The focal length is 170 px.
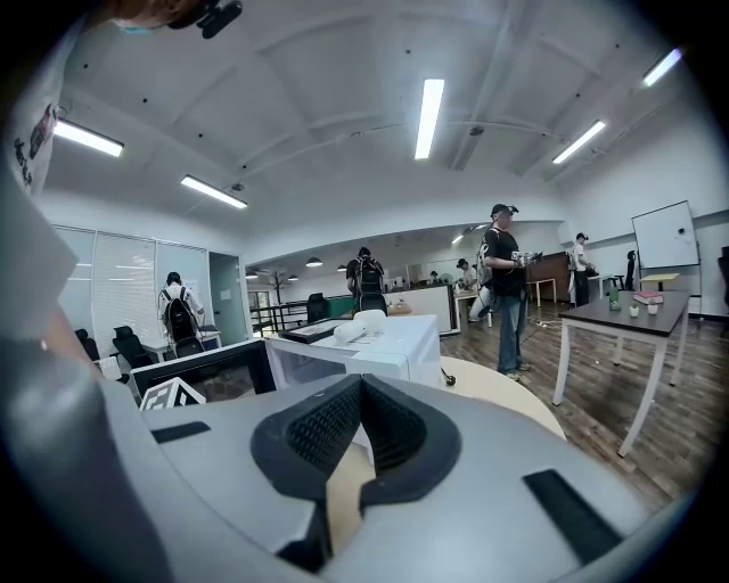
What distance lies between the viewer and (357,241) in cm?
359.2

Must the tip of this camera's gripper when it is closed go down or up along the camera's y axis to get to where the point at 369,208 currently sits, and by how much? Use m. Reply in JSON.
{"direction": "up", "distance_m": 1.692}

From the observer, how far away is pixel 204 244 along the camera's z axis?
2.890 m

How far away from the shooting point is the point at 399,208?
3180mm

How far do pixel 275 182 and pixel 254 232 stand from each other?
1364 mm

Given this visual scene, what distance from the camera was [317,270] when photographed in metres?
4.756

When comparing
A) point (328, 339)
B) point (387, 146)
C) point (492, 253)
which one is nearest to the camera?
point (328, 339)

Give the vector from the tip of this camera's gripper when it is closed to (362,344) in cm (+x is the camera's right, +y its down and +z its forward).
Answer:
(0.7, 4.5, 19.6)

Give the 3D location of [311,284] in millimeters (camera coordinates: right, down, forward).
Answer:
(-1462, -172, 4798)

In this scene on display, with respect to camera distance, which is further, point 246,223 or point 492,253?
point 246,223

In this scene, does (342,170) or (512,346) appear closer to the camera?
(512,346)

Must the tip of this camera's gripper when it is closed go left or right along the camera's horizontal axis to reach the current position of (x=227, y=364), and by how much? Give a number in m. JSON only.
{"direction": "left", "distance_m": 0.345}

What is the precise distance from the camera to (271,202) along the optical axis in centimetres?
366.0

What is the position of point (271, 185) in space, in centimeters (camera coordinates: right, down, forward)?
(-202.5, -234.0, 322.7)

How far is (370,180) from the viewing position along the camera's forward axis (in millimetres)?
3249

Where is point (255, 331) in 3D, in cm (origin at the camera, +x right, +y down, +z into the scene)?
(-309.3, 121.0, 445.1)

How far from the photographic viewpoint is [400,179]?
3.146 metres

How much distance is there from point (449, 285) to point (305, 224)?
125.83 inches

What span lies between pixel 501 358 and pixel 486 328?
1956 mm

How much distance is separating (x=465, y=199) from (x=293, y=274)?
15.561 feet

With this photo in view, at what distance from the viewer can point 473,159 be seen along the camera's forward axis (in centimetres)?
272.1

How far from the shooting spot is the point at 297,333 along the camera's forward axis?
0.408m

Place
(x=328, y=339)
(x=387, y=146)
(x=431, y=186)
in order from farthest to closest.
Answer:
(x=431, y=186), (x=387, y=146), (x=328, y=339)

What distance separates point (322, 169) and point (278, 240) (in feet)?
6.115

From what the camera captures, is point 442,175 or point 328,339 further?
point 442,175

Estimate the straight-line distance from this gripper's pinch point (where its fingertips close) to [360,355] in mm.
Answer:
155

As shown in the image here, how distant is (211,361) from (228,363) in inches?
1.83
